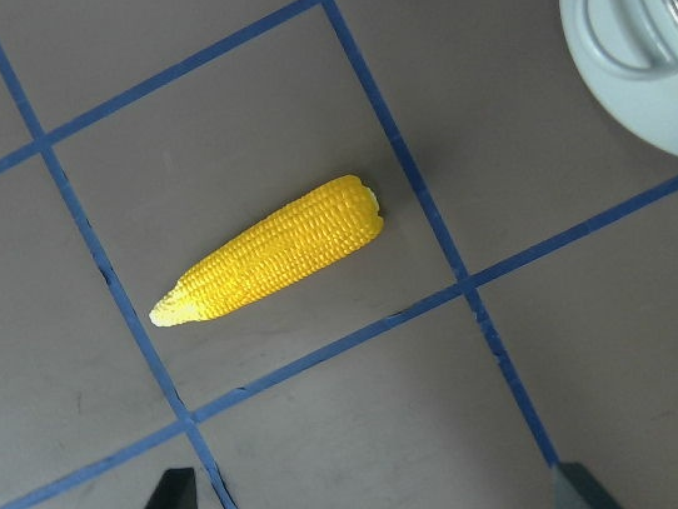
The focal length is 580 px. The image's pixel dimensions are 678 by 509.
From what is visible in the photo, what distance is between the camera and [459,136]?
43.0 cm

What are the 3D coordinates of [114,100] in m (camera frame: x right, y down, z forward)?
(-0.170, -0.116, 0.436)

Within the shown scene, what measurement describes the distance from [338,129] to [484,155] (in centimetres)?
11.0

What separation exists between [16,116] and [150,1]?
0.135 metres

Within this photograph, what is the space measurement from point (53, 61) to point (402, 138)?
0.885ft

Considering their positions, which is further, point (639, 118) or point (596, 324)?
point (596, 324)

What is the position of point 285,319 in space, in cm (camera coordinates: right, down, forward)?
(-4.1, 5.0, 44.2)

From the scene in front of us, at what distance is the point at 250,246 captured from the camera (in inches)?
15.79

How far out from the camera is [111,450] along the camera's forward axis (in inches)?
17.71

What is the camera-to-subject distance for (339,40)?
42.9cm

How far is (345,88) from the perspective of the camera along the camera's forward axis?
1.414ft

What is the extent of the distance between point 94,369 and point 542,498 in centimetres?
36.0

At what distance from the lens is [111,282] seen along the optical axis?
0.444 m

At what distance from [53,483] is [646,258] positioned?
489 mm

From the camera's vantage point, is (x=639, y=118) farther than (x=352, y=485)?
No

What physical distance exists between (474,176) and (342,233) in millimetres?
113

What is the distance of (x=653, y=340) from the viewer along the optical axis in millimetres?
433

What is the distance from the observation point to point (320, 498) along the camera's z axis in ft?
1.466

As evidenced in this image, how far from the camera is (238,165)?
1.433 feet

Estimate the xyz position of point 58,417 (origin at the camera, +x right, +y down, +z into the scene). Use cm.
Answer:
(-22.2, 12.9, 44.9)
